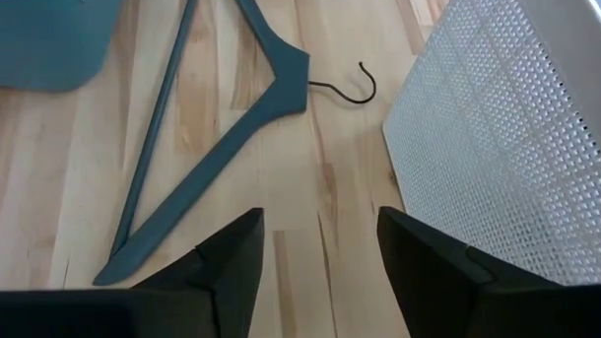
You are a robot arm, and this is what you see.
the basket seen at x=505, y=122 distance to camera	0.185m.
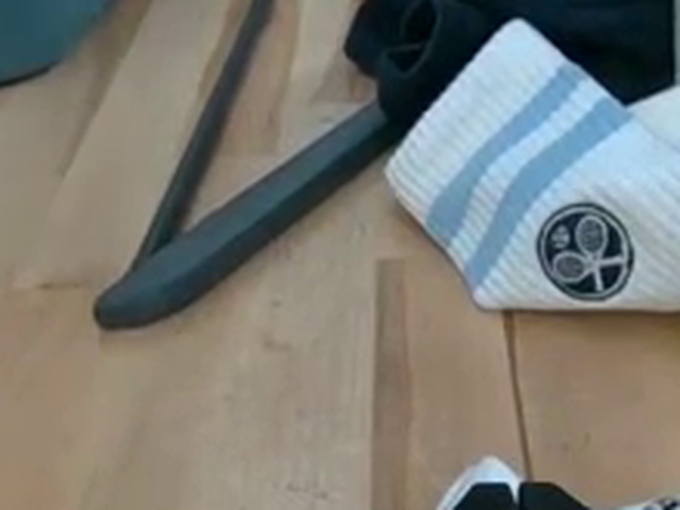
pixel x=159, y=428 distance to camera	0.311m.
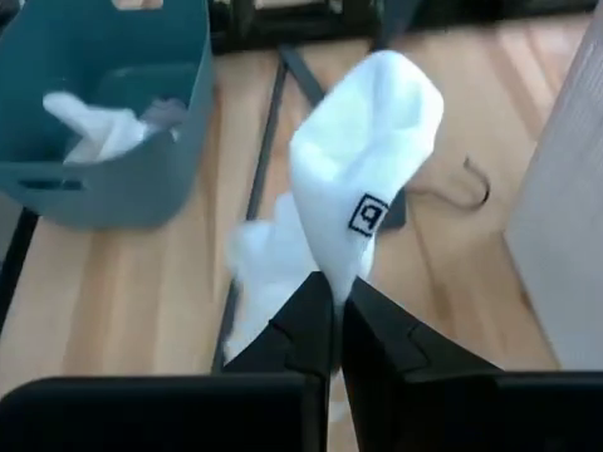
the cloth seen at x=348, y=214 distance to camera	0.094m.
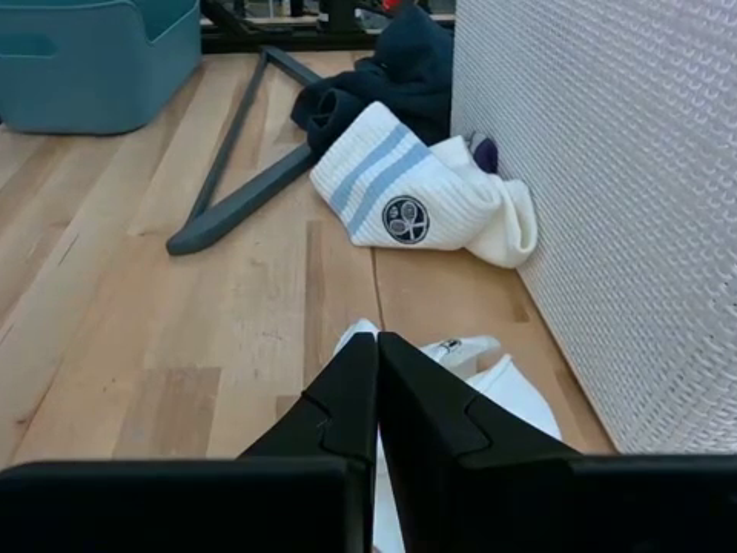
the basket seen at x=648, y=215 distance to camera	0.190m.
